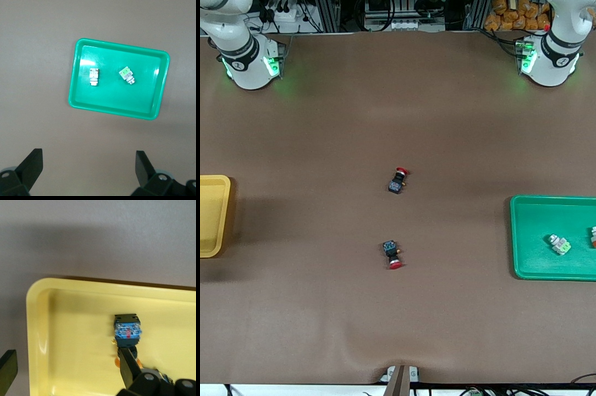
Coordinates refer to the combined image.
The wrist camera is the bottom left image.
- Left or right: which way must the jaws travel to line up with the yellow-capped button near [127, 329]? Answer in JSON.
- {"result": "right"}
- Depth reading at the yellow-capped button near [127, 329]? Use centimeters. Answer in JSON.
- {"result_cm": 24.4}
